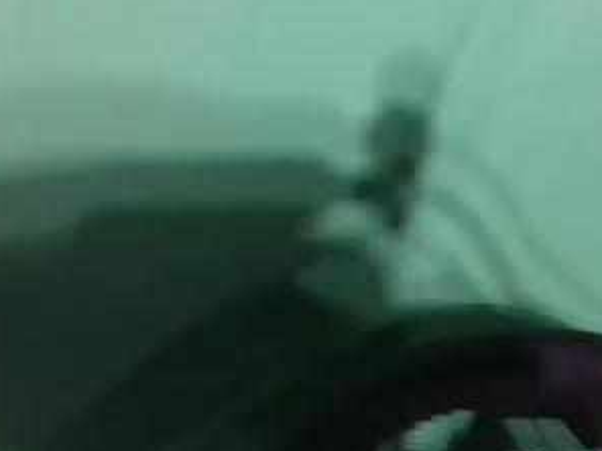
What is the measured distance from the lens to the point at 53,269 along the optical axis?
40.4cm

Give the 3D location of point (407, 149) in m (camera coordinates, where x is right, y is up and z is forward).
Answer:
(0.048, 0.035, 0.415)

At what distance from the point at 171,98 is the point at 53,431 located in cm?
15.7

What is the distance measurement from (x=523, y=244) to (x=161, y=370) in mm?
179

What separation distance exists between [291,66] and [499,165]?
0.353 ft

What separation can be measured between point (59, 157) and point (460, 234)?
18.1 cm

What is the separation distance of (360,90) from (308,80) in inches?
0.95

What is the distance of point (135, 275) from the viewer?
1.344 ft

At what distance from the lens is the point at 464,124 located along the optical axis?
41.6 centimetres

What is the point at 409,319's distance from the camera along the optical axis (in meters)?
0.434

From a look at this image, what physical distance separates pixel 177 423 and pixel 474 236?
0.163 metres

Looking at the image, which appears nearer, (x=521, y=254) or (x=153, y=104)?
(x=153, y=104)

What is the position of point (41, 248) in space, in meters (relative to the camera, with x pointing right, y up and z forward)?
(-0.109, -0.010, 0.401)

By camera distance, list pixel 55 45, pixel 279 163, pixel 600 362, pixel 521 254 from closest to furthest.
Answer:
pixel 600 362
pixel 55 45
pixel 279 163
pixel 521 254

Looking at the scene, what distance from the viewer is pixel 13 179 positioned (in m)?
0.393

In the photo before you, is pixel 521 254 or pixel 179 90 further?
pixel 521 254

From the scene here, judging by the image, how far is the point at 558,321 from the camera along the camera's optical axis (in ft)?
1.465

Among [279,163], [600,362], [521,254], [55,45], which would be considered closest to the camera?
[600,362]

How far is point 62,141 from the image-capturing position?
1.286 feet

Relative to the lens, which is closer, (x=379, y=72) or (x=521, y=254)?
(x=379, y=72)

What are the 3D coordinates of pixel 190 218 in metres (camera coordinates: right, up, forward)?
(-0.048, 0.003, 0.407)

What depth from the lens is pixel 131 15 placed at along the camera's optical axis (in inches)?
15.14

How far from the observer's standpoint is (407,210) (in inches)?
16.60
